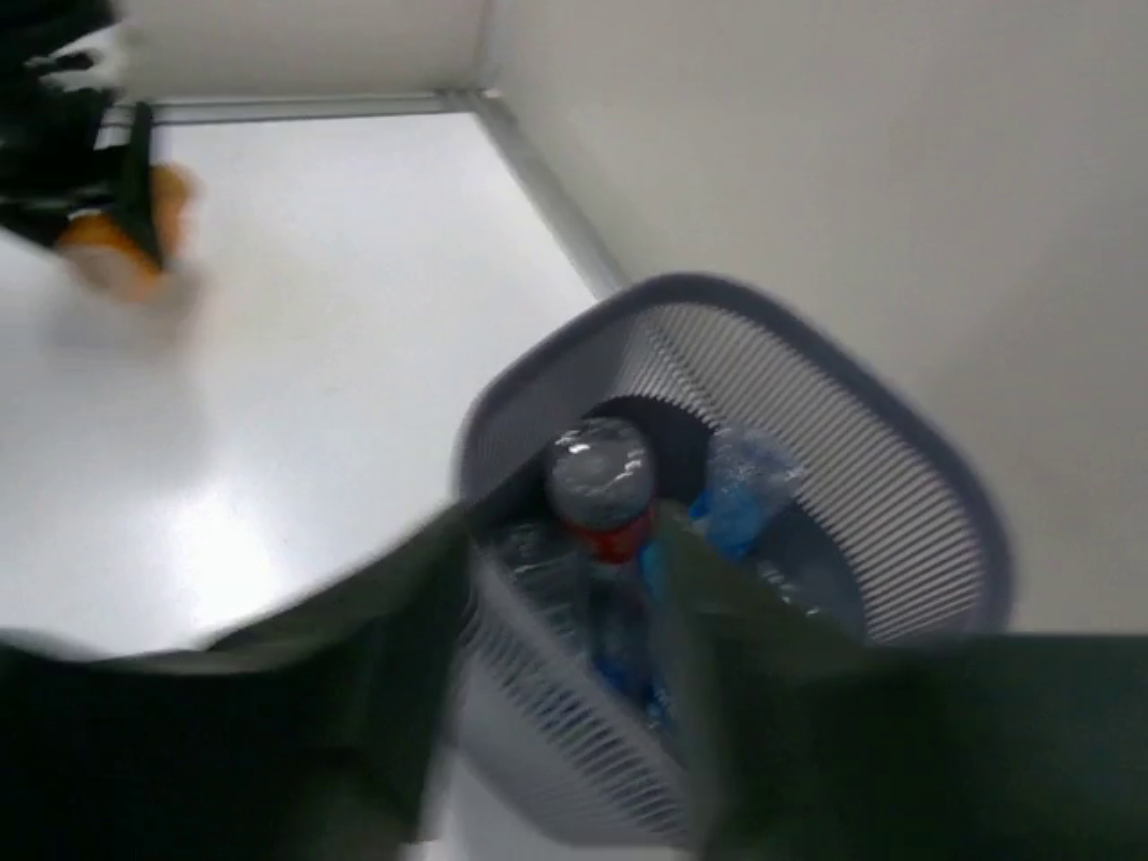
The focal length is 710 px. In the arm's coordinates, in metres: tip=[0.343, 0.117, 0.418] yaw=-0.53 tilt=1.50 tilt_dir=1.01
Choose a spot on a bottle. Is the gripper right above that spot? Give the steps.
Bottle: pixel (600, 465)
Going straight down, the gripper lands at: (377, 791)
Error right in the image ≈ 0.076 m
Error up in the image ≈ 0.140 m
Image right, in the arm's axes = (cos(yaw), sin(yaw)) = (cos(-0.53), sin(-0.53)) = (0.863, -0.506)
Image up, in the arm's axes = (-sin(yaw), cos(yaw)) = (0.506, 0.863)
Move = error right * image right + error up * image up = 0.076 * (0.863, -0.506) + 0.140 * (0.506, 0.863) = (0.136, 0.082) m
New position = tip + move = (0.343, 0.117) + (0.136, 0.082) = (0.479, 0.199) m
Distance to move = sqrt(0.136^2 + 0.082^2) = 0.159 m
Lined up (within 0.02 m)? 0.159 >= 0.02, so no
